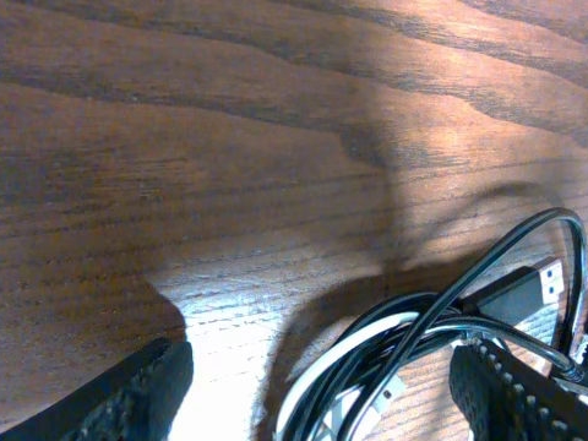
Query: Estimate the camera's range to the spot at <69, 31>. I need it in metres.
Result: Maybe 0.077 metres.
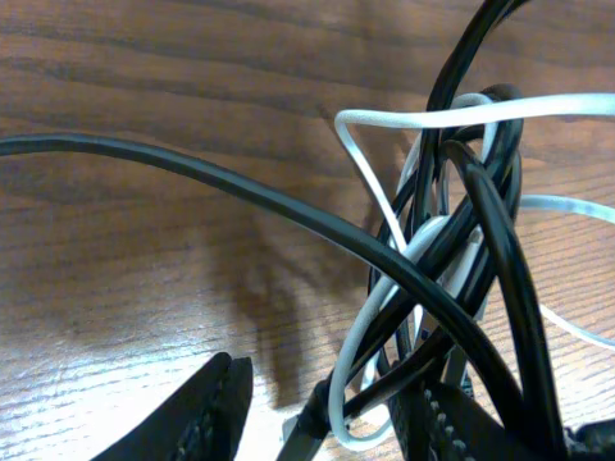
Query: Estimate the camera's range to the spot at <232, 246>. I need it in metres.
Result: Maybe 0.139 metres.
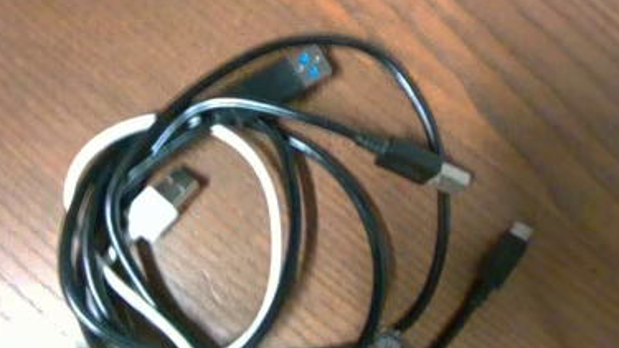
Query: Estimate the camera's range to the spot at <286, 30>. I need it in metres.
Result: Maybe 0.215 metres.
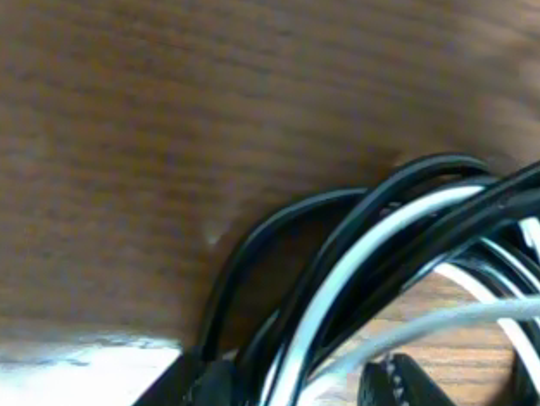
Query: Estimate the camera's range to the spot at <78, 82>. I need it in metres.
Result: Maybe 0.091 metres.
